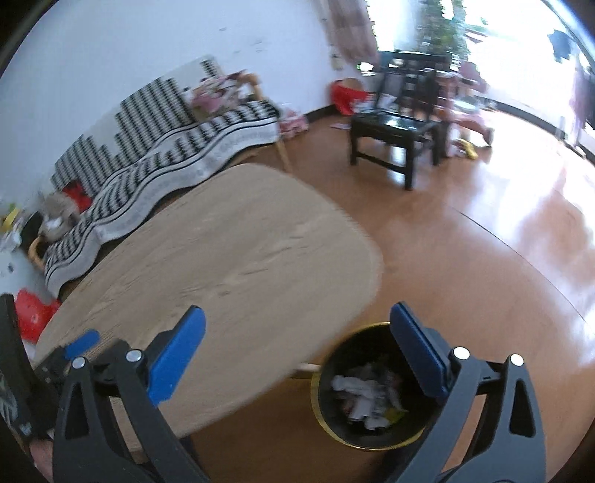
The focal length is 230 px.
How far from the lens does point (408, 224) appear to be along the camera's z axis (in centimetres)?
87.8

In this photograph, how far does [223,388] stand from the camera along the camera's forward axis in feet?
0.69

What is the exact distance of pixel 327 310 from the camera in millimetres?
251

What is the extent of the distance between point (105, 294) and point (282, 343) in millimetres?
474

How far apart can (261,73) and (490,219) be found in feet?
6.24

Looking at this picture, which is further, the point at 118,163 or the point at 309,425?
the point at 118,163

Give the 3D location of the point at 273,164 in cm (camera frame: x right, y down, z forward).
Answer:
(-17.2, -55.5, 151.3)

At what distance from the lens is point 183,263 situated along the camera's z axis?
0.38 metres

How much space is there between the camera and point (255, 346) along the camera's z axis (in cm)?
24.2

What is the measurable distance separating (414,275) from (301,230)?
0.57 meters

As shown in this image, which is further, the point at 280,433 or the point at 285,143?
the point at 285,143

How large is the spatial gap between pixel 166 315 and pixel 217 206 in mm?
260

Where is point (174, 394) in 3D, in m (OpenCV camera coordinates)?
(-0.159, 0.194, 0.213)

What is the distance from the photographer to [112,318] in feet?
1.09

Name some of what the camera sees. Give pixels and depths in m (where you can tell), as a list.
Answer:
- red bag [32, 316]
- wooden floor [483, 260]: 0.654 m
- black chair [402, 130]: 0.878 m
- wooden table [223, 268]: 0.340 m
- black-and-white striped cover [167, 149]: 0.960 m

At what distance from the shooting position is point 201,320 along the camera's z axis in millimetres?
104

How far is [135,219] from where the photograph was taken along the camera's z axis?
2.937 feet
